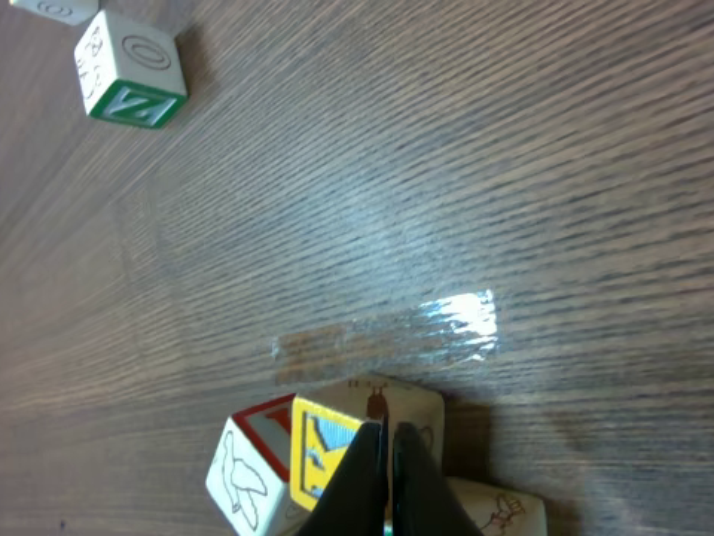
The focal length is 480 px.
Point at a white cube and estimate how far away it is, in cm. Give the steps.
Pixel: (124, 52)
Opposite edges: (75, 54), (186, 96)
Size in pixels = √((186 - 75)² + (96 - 54)²) = 119 px
Actual size ≈ 4.7 cm
Depth = focal length · actual size / size in pixels = 480 · 4.7 / 119 = 19.0 cm
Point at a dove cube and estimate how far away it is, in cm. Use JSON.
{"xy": [247, 478], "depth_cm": 14.1}
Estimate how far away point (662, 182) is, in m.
0.10
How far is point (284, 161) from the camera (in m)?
0.17
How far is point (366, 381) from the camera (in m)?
0.14
